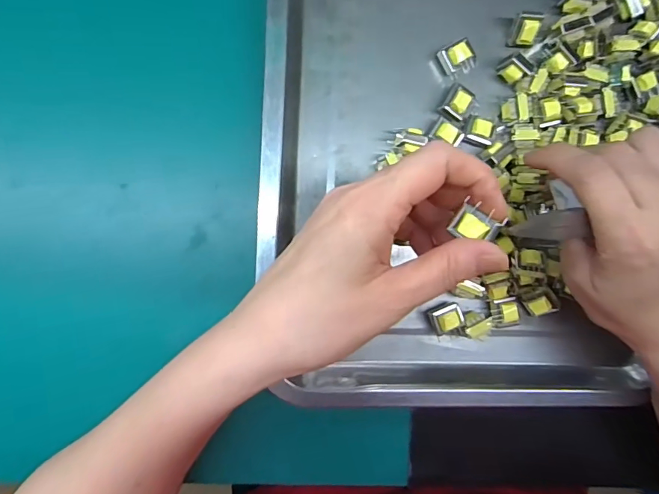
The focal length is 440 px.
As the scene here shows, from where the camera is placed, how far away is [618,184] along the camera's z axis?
0.205m

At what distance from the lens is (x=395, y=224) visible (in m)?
0.178

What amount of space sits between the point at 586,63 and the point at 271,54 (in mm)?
207

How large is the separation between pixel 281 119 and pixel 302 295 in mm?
128

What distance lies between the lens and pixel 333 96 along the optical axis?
0.280 m

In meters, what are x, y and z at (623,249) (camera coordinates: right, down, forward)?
(0.139, 0.001, 0.204)

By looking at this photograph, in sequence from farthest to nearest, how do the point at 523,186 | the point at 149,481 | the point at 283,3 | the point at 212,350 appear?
the point at 523,186
the point at 283,3
the point at 149,481
the point at 212,350

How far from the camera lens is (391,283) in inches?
7.19

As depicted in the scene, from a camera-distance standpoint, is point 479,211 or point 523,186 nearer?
point 479,211

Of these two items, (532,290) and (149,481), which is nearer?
(149,481)

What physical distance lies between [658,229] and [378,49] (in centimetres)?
19.2

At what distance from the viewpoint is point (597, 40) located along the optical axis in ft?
0.916

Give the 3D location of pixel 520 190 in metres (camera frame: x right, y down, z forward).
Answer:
(0.124, -0.037, 0.282)

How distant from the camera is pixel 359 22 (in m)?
0.282

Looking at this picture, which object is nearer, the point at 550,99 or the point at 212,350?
the point at 212,350

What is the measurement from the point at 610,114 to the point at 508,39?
8.4cm

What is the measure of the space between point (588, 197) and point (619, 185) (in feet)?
0.046

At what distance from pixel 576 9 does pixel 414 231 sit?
19.5cm

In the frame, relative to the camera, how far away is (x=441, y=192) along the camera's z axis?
8.47 inches

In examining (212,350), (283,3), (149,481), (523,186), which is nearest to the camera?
(212,350)

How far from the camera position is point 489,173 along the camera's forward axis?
18.7 cm

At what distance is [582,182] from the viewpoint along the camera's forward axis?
0.208 m

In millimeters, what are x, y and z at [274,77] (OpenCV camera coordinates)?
(-32, -100, 257)
